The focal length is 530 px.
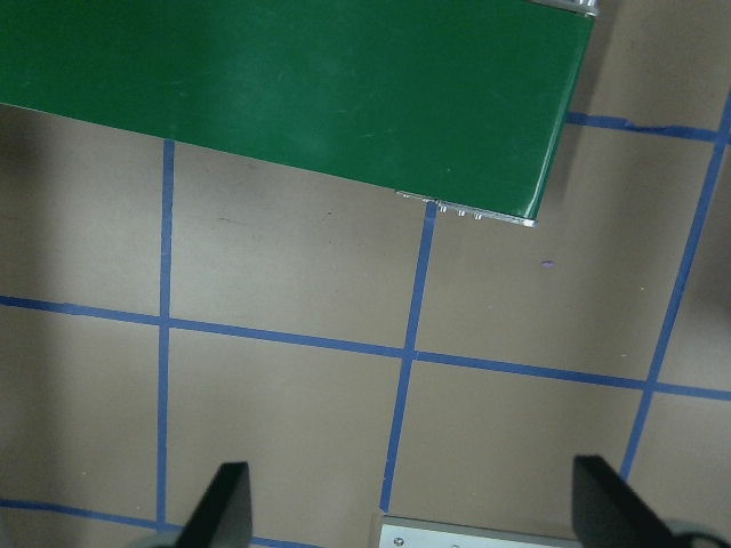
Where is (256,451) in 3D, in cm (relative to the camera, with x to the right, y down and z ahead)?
(-12.3, 19.2, 56.0)

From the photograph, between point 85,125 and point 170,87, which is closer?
point 170,87

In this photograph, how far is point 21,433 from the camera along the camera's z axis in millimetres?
569

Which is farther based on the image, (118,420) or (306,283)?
(118,420)

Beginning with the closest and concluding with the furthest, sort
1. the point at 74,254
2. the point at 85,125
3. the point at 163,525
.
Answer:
the point at 85,125
the point at 74,254
the point at 163,525

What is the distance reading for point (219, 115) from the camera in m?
0.401

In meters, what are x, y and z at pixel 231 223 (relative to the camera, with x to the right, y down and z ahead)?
(-0.133, -0.044, 0.496)

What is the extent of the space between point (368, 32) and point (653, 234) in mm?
309

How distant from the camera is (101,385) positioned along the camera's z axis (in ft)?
1.800

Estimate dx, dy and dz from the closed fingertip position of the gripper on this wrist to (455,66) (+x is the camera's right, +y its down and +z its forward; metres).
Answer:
(0.049, -0.208, 0.224)

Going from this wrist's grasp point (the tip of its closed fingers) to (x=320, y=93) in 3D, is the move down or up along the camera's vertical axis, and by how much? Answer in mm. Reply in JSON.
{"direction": "up", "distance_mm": 192}

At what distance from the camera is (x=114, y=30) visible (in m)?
0.389

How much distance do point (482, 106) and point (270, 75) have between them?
0.522 feet

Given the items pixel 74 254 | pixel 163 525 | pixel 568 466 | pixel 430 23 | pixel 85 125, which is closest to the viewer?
pixel 430 23

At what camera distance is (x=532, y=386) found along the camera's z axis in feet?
1.717

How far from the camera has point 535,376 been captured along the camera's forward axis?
52.1 centimetres

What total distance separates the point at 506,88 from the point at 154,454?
1.653ft

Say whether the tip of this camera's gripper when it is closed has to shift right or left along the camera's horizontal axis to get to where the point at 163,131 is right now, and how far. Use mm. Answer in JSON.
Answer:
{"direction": "left", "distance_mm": 171}

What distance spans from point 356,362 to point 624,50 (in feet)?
1.202

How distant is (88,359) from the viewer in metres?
0.541

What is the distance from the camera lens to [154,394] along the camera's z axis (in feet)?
1.798

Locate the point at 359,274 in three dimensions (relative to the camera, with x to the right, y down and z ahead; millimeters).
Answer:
(-13, 4, 503)

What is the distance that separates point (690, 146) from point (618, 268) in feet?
0.396

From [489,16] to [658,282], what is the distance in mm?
289

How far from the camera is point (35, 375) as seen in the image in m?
0.549

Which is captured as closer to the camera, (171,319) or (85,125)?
(85,125)

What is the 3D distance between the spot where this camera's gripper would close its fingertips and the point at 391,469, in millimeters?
425
